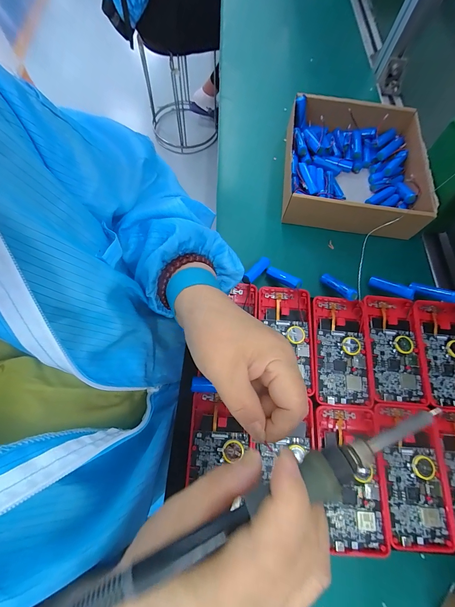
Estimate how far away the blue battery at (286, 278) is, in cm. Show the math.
Endpoints: (265, 270), (301, 286)
True span ~ 4.8 cm
Span in pixels = sqrt((301 - 265)**2 + (286 - 270)**2) = 39 px
Focal length ~ 270 px
Distance from the camera = focal length * true span / span in pixels = 270 * 4.8 / 39 = 33.2 cm
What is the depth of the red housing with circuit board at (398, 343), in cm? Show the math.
Endpoints: (385, 296), (401, 403)
True span ~ 12.5 cm
Span in pixels = sqrt((401 - 385)**2 + (403 - 296)**2) = 108 px
Distance from the camera = focal length * true span / span in pixels = 270 * 12.5 / 108 = 31.2 cm
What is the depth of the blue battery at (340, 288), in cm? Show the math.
Endpoints: (320, 277), (357, 298)
True span ~ 5.3 cm
Span in pixels = sqrt((357 - 320)**2 + (298 - 277)**2) = 43 px
Distance from the camera = focal length * true span / span in pixels = 270 * 5.3 / 43 = 33.3 cm
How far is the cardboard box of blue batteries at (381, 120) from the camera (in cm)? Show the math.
Endpoints: (281, 201), (438, 202)
True span ~ 23.1 cm
Span in pixels = sqrt((438 - 281)**2 + (202 - 201)**2) = 157 px
Distance from the camera = focal length * true span / span in pixels = 270 * 23.1 / 157 = 39.7 cm
